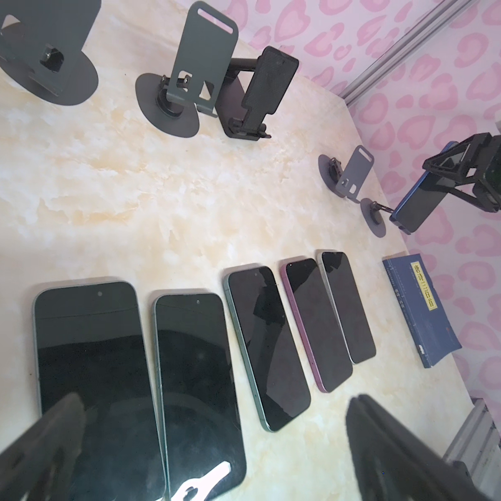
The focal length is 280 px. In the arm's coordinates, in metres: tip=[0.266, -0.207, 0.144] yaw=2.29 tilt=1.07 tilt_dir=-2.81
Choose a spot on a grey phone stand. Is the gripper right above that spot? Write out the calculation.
Grey phone stand: pixel (171, 96)
Going straight down, the gripper lands at: (101, 411)
Gap right in the picture ~ 0.011 m
Gap up in the picture ~ 0.266 m
Picture right, in the arm's axes = (cos(yaw), sin(yaw)) = (cos(2.29), sin(2.29)) = (-0.659, 0.752)
Picture up, in the arm's axes = (-sin(yaw), cos(yaw)) = (-0.752, -0.659)
Move = gap right * picture right + gap up * picture up = 0.011 * (-0.659, 0.752) + 0.266 * (-0.752, -0.659) = (-0.207, -0.167) m
Target = tip + move = (0.266, -0.207) + (-0.207, -0.167) = (0.059, -0.374) m
Length of the move = sqrt((-0.207)**2 + (-0.167)**2) = 0.266 m
Lined up (within 0.02 m)? 0.266 >= 0.02, so no
